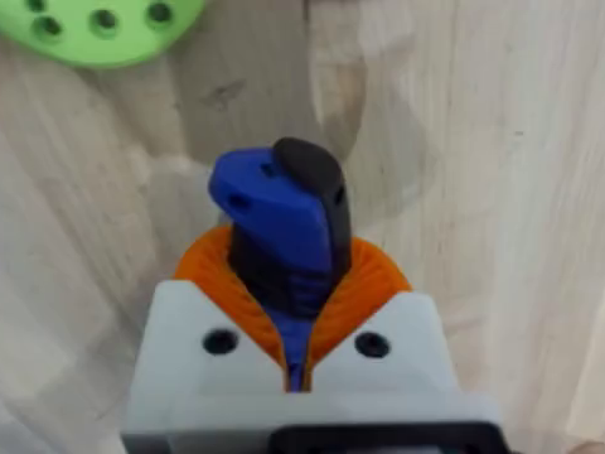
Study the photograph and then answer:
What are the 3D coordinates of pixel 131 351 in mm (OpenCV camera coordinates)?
(-104, 76, 278)

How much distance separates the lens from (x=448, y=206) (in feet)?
0.885

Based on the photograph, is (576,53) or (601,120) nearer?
(576,53)

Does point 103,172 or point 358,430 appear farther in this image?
point 103,172

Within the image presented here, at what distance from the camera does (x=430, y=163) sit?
0.818 feet

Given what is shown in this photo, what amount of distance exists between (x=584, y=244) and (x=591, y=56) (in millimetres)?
134

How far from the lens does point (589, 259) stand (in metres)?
0.328

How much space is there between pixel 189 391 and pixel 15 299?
0.167 meters

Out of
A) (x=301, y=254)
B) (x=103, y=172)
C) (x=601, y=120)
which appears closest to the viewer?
(x=301, y=254)

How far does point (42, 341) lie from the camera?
257 mm

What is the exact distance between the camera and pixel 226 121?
0.686 feet

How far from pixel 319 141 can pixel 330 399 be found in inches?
5.45

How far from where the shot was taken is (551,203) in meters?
0.288

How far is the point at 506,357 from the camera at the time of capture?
376 millimetres

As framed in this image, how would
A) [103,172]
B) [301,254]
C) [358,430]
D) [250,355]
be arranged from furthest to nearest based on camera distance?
[103,172] → [301,254] → [250,355] → [358,430]

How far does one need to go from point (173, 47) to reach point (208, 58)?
0.049 feet

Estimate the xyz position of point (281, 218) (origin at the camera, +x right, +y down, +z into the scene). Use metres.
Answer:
(-0.007, -0.003, 0.151)

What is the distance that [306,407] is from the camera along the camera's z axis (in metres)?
0.114

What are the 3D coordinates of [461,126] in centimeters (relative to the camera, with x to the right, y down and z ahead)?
(8.2, -5.2, 24.1)

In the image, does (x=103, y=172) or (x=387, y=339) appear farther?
(x=103, y=172)

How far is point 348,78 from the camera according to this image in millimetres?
211

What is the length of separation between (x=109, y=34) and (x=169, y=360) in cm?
11.6

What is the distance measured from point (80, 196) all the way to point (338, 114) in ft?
0.421
